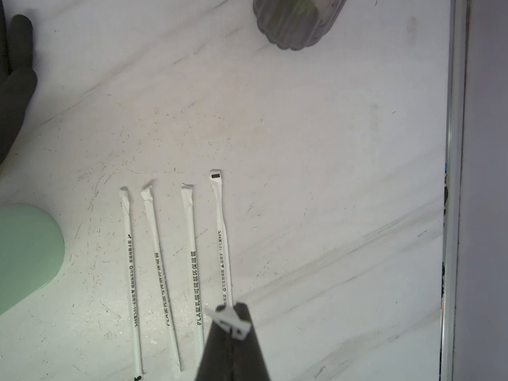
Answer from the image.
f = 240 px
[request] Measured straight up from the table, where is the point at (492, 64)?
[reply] 1.9cm
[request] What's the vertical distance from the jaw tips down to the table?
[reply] 22.4cm
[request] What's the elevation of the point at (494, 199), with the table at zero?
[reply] 2.4cm
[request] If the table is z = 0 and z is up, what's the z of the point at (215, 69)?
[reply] 0.0cm
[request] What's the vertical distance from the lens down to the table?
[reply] 31.7cm
